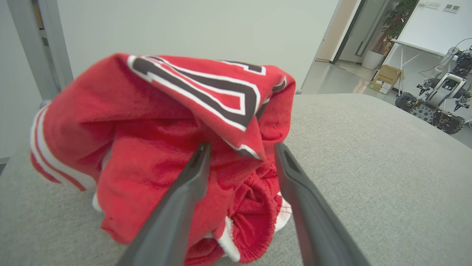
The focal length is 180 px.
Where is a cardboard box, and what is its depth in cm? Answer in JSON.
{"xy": [385, 79], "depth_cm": 242.6}
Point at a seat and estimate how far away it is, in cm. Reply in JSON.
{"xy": [368, 166], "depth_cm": 29.8}
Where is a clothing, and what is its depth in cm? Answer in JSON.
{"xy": [147, 147], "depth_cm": 9.9}
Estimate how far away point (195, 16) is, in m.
0.519
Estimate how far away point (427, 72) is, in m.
2.277
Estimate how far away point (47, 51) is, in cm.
39.8
